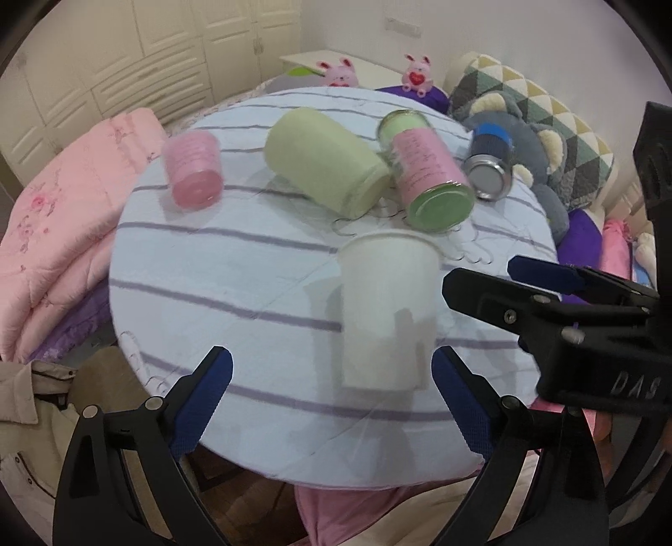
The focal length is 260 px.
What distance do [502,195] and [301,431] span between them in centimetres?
30.9

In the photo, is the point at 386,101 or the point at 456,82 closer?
the point at 386,101

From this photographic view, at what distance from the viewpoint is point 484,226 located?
24.2 centimetres

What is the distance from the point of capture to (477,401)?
0.067m

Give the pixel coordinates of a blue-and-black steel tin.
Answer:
(489, 162)

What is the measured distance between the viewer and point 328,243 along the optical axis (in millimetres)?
223

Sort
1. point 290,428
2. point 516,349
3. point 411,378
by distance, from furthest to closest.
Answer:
point 516,349 → point 290,428 → point 411,378

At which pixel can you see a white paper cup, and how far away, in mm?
(389, 313), 135 mm

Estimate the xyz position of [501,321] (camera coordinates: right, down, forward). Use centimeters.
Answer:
(6.5, 1.7, 8.1)

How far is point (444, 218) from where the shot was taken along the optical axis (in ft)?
0.706

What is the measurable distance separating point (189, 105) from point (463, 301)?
203.5 cm

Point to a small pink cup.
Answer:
(193, 174)

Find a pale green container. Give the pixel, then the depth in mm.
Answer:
[326, 162], 199 mm

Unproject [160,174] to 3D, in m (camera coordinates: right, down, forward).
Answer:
(-0.222, -0.134, 0.266)

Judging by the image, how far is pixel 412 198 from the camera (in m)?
0.202

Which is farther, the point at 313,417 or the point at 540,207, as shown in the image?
the point at 540,207

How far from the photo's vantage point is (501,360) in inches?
6.82

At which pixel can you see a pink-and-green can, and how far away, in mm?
(426,172), 193 mm

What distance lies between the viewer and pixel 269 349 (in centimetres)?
17.7

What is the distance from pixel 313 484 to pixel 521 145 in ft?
2.997

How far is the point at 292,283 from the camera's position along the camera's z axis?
203mm

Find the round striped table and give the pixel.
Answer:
(219, 269)

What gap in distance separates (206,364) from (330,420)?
10.0cm
